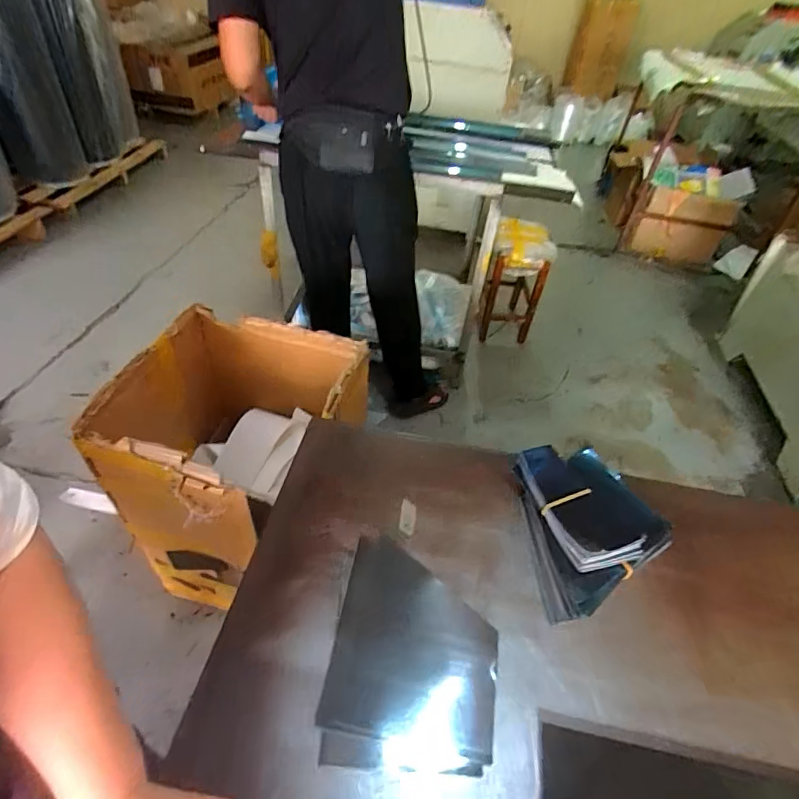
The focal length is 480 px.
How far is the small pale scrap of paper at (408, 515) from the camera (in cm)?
61.6
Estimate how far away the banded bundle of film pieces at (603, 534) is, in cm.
59.4
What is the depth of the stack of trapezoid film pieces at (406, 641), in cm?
49.9
